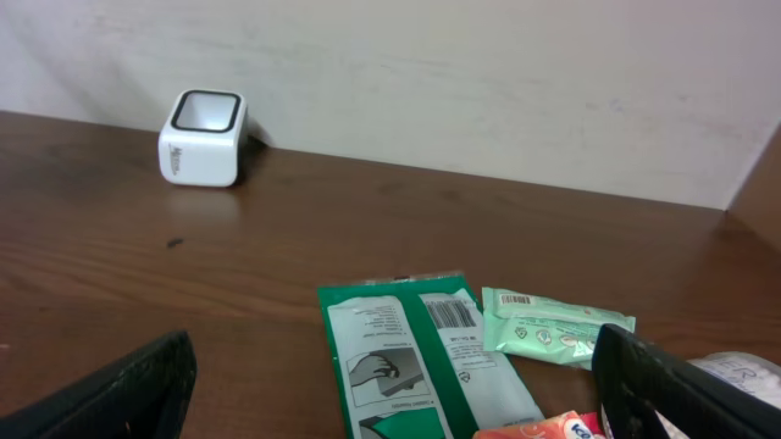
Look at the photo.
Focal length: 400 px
Relative to my gripper, is the green pack near (x=427, y=388) on the left or the right? right
Is the pale green wipes packet near (x=541, y=328) on the left or right of the gripper as seen in the photo? right
Distance from the jaw tips to the green pack near (x=427, y=388) along the approach axis (centimeters)? 12.1
